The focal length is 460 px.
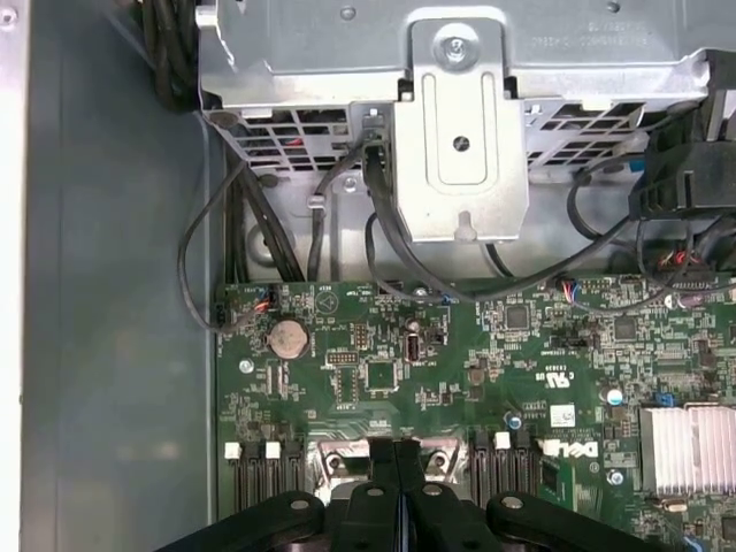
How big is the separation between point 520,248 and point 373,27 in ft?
0.481

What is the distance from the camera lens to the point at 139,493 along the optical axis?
16.7 centimetres

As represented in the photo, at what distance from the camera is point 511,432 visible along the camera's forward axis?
235mm

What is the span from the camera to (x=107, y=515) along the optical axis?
0.479 feet

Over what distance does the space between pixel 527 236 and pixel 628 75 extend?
0.344 feet

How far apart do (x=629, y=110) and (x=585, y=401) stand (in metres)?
0.146

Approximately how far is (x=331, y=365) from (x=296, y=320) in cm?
3.1

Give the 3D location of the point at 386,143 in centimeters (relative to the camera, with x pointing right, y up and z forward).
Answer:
(0.9, 5.5, 18.1)

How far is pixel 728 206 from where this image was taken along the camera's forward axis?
6.79 inches

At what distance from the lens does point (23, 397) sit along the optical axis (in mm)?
100

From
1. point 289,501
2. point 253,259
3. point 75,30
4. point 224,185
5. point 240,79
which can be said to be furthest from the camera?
point 253,259

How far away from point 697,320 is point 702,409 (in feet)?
0.155

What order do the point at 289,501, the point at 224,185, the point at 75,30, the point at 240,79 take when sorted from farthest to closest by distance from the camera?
the point at 224,185, the point at 240,79, the point at 75,30, the point at 289,501

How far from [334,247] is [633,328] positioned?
0.169 m

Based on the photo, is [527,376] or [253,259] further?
[253,259]

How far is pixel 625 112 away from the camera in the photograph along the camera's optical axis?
18.5 centimetres

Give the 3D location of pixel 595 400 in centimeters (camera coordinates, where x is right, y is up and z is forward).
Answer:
(12.3, -6.4, 24.2)

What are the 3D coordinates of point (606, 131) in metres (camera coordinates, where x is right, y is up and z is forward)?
(0.110, 0.068, 0.206)

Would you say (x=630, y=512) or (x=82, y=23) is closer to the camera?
(x=82, y=23)

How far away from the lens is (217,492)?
0.240 metres

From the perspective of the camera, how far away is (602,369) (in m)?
0.243

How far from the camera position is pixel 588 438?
0.241 metres

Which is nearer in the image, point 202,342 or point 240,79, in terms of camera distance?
point 240,79
